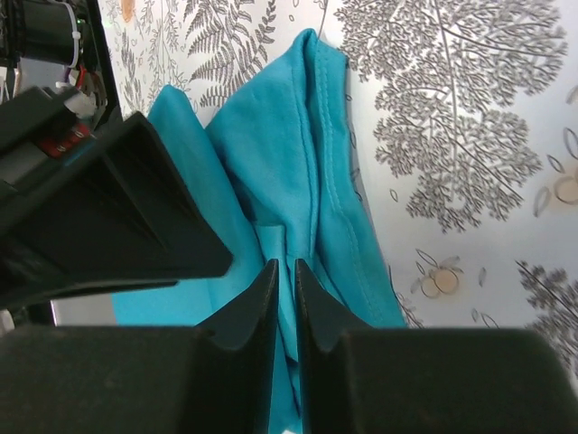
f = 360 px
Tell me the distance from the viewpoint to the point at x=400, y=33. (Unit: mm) 143 millimeters
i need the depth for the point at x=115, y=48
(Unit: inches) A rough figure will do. 14 inches
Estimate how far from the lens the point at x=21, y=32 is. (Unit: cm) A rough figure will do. 34 centimeters
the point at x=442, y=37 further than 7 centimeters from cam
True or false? true
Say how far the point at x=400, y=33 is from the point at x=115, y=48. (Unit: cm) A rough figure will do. 31 centimeters
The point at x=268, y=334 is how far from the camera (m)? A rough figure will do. 0.11 meters
